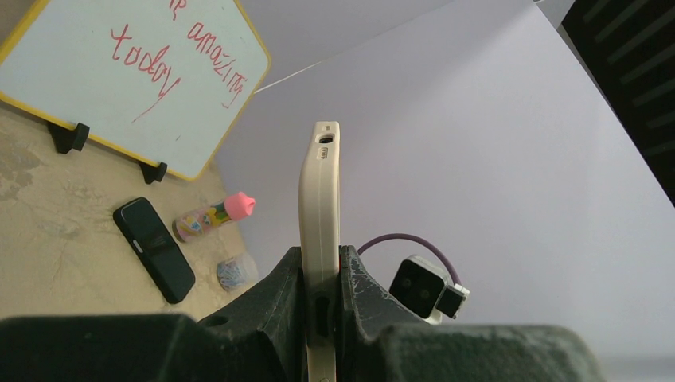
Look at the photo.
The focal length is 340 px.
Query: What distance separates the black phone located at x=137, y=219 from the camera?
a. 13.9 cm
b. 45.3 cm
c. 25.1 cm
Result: b. 45.3 cm
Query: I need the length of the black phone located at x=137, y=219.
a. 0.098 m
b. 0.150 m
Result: b. 0.150 m
